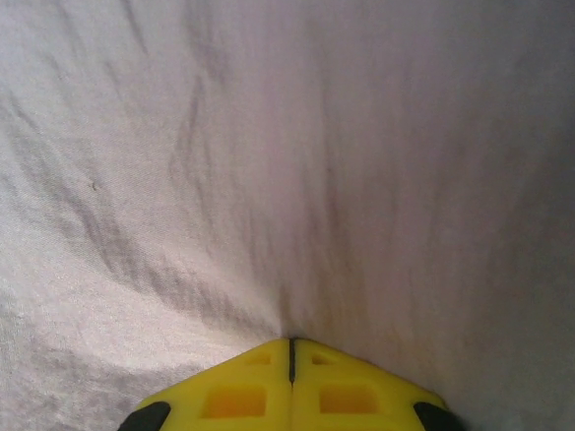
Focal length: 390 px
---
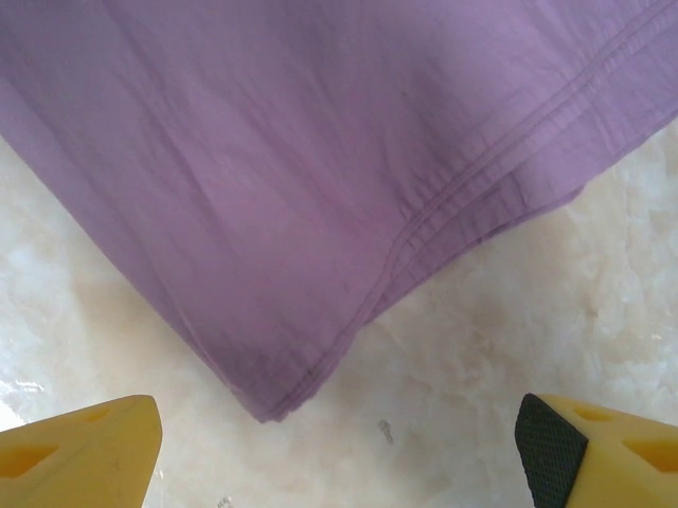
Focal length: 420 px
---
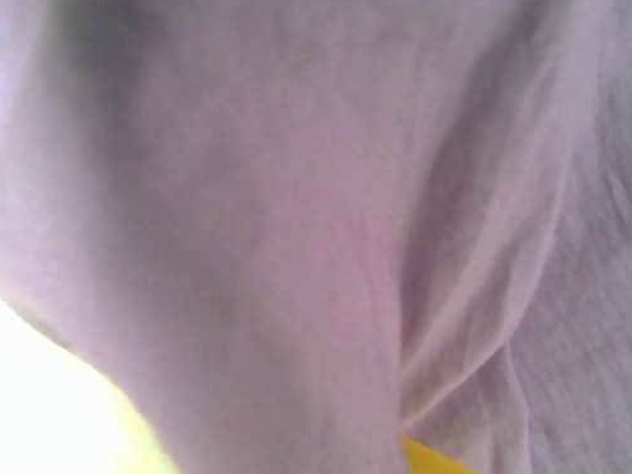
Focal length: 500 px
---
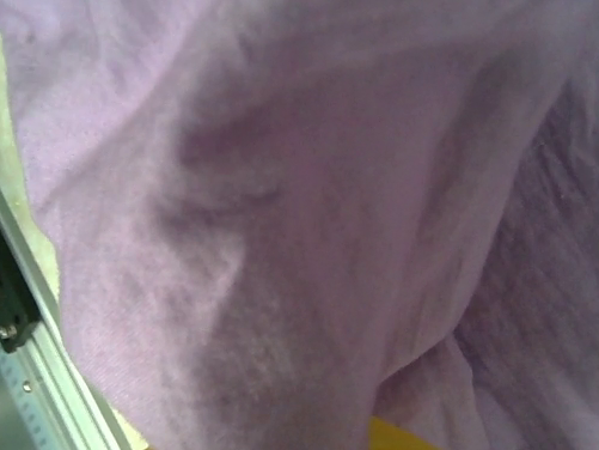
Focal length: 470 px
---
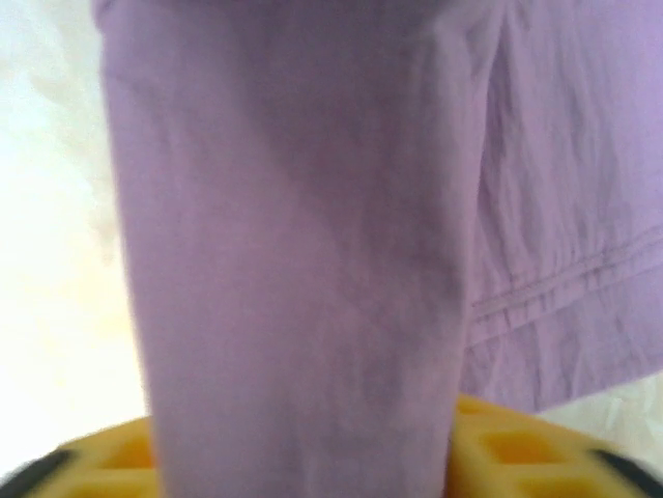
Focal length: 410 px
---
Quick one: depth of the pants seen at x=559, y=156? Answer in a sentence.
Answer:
The camera is 0.153 m from the pants seen at x=559, y=156.
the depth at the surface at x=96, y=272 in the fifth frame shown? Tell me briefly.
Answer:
Estimated at 0.107 m.
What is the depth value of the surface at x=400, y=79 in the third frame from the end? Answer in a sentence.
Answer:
That's 0.101 m.
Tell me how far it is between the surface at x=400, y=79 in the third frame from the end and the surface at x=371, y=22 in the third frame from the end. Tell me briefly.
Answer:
Around 0.012 m.
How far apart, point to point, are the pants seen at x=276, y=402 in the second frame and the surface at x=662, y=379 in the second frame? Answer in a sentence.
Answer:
It comes to 0.278 m.
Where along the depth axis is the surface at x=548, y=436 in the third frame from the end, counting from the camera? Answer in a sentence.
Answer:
I'd say 0.115 m.
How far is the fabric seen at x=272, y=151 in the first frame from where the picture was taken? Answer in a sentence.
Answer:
It's about 0.072 m away.
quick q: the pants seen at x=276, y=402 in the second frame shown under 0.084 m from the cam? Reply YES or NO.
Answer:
NO
